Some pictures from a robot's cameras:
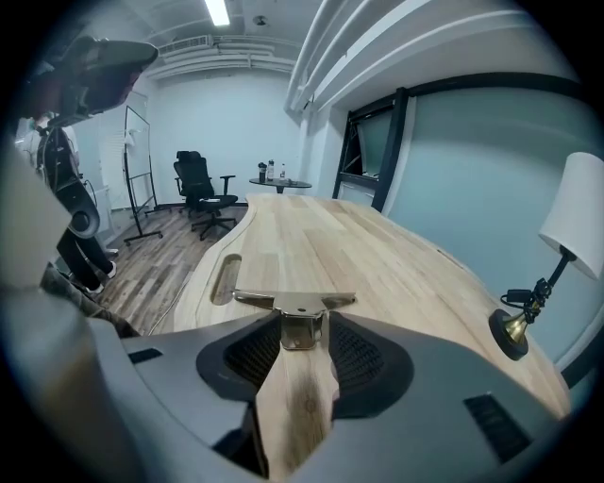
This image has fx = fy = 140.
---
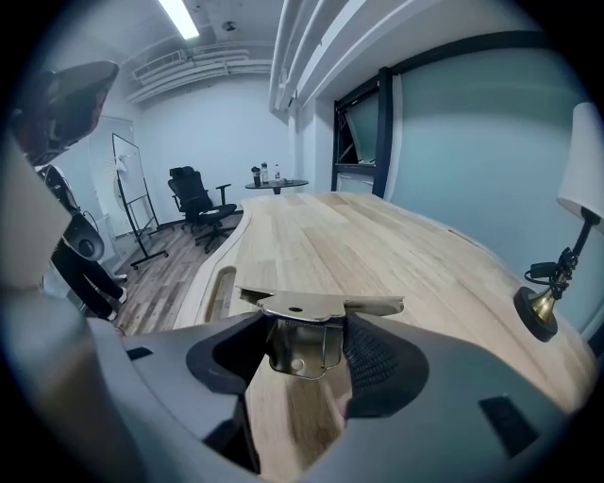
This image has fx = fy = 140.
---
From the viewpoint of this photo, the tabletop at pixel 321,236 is 34 cm away.
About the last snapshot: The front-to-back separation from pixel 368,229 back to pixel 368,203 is 26 cm.
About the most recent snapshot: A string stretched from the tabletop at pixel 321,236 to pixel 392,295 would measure 20 cm.
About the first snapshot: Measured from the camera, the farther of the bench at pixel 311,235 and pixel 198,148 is pixel 198,148.
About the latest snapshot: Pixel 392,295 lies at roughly 18 cm from the camera.
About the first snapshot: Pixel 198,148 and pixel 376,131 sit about 308 cm from each other.
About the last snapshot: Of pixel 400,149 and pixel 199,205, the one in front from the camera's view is pixel 400,149.
